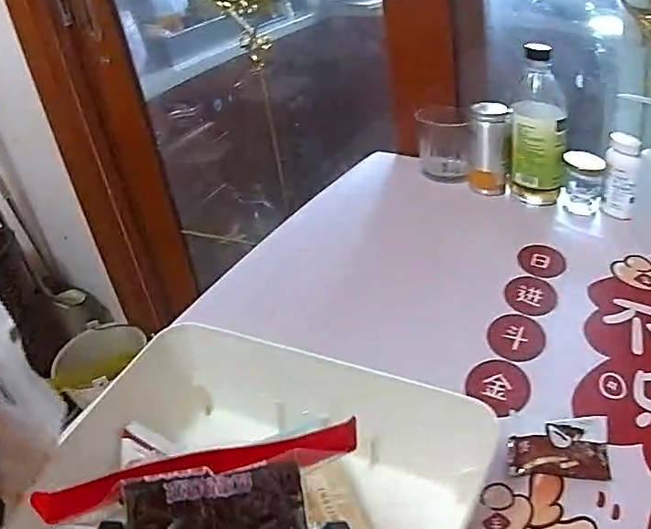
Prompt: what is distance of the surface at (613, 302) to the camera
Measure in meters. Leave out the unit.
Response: 0.514

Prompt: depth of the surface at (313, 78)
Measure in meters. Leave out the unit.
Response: 0.884

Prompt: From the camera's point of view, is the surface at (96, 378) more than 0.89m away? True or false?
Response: true

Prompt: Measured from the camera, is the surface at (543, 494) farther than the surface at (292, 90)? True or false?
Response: false

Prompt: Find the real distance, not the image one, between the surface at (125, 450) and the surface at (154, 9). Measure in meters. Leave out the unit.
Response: 0.857

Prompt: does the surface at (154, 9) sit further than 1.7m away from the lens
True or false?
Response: false

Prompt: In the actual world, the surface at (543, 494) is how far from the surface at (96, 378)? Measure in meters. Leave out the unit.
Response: 1.211

